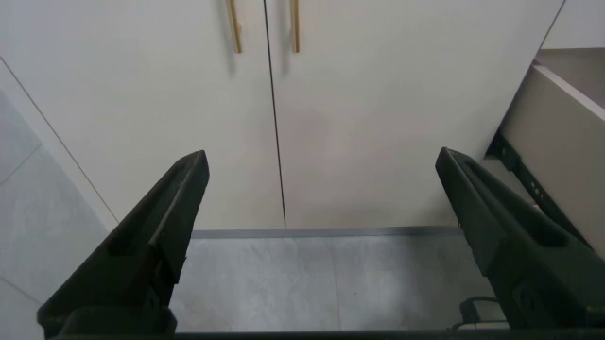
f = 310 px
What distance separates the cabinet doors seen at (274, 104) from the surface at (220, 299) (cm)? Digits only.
48.8
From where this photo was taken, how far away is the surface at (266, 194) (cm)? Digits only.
66.2
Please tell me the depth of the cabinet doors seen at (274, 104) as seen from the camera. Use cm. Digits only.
51.8
